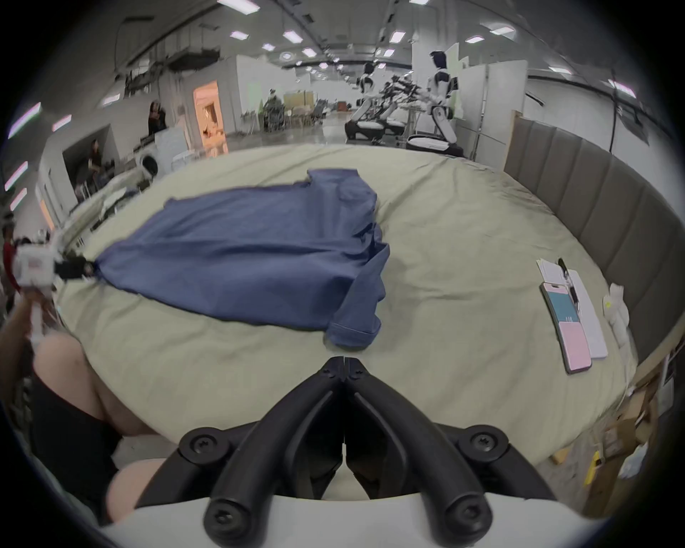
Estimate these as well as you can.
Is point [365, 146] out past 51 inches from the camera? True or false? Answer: False
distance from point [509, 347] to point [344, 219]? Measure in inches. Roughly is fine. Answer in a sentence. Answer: The real-world distance between point [509, 347] and point [344, 219] is approximately 12 inches.
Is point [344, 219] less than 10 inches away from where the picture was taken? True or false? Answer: False
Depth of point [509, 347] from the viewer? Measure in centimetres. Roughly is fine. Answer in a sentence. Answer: The camera is separated from point [509, 347] by 18 centimetres.
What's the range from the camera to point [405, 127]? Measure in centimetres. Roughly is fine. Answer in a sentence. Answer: The camera is separated from point [405, 127] by 381 centimetres.
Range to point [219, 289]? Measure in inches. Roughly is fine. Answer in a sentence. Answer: Point [219, 289] lies at roughly 9 inches from the camera.
